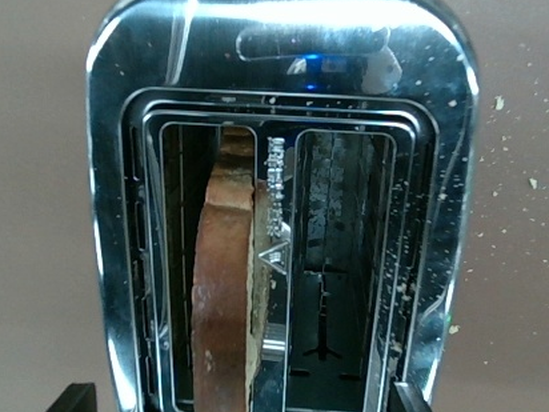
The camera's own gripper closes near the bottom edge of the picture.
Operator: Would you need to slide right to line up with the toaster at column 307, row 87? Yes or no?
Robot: Yes.
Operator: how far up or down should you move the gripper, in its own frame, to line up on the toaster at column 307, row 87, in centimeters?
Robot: Up: 10.0 cm.
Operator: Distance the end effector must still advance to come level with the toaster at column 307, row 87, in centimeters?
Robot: About 2.8 cm.
